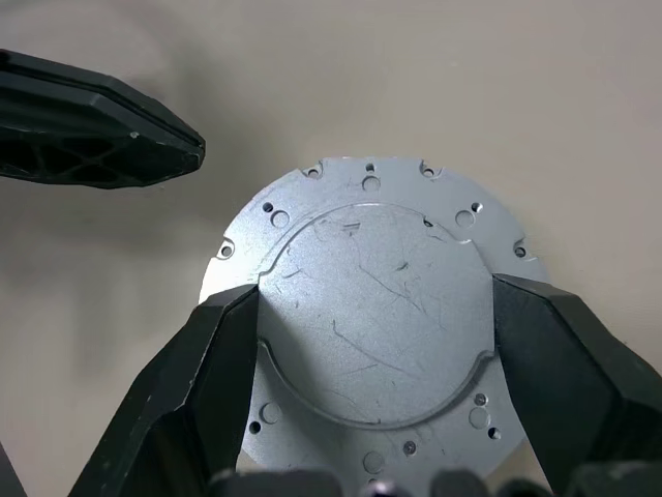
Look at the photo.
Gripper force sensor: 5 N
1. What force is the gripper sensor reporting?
5 N
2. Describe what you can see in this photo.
A round, silver-grey plate with small holes around its rim and a scratched raised centre is held between two black gripper fingers. Another black part reaches in from the upper left. The background is a plain beige surface with soft shadows.
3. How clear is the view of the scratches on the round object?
The scratches are easy to see, as the object is well enough lit and reasonably in focus.
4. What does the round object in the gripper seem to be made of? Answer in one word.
Metal
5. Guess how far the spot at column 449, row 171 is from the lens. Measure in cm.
approx. 10.4 cm
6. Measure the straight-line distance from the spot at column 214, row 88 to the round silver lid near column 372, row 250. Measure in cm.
approx. 11.9 cm
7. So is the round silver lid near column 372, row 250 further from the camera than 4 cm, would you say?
yes
